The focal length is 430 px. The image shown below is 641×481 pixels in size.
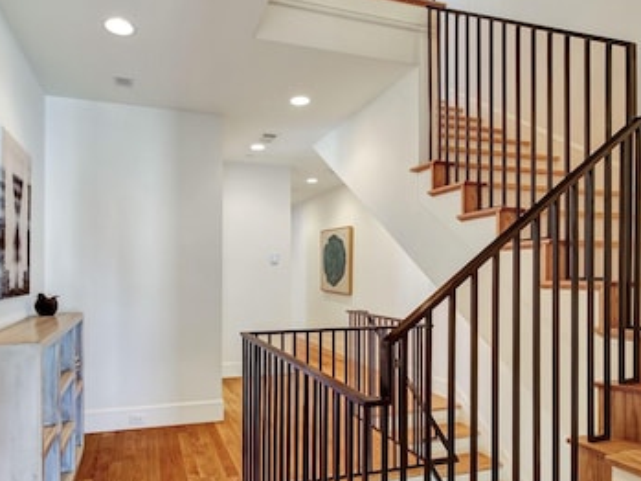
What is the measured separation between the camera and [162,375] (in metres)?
3.53

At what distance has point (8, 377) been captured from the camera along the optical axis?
1612mm

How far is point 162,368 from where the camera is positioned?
11.6ft

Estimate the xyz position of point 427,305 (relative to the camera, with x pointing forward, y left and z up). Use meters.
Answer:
(1.46, -0.33, -0.22)

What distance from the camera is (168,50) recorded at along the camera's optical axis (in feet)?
8.92

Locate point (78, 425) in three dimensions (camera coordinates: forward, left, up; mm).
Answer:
(2785, 1748, -1325)

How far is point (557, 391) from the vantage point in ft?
5.33

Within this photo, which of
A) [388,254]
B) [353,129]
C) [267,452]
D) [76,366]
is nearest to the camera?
[267,452]

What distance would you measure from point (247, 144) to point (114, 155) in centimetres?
156

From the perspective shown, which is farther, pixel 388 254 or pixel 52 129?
pixel 388 254

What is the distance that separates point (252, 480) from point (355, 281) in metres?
4.03

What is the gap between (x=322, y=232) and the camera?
7.52 metres

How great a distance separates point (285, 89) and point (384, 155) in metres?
0.93

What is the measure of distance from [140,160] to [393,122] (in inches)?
83.1

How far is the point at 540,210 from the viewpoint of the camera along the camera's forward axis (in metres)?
1.62

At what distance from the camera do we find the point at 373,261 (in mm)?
5920

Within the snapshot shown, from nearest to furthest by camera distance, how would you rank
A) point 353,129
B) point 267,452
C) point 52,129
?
point 267,452
point 52,129
point 353,129

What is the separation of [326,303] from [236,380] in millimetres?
2268

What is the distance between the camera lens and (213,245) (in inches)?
149

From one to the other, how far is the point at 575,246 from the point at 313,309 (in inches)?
247

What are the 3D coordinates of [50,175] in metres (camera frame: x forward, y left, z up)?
(3.29, 2.23, 0.53)

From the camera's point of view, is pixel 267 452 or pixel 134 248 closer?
pixel 267 452

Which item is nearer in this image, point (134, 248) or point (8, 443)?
point (8, 443)
